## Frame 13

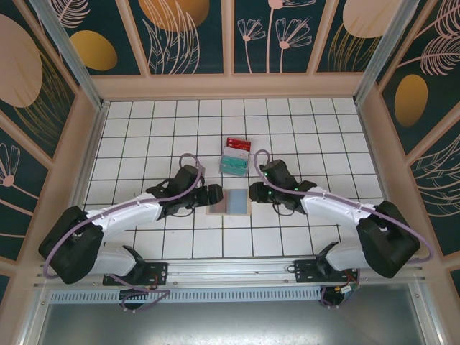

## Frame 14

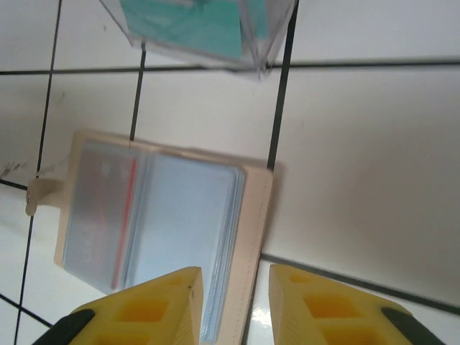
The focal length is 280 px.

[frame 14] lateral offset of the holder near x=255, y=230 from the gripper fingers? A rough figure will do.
1 cm to the right
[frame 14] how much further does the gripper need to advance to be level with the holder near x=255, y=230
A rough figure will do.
approx. 5 cm
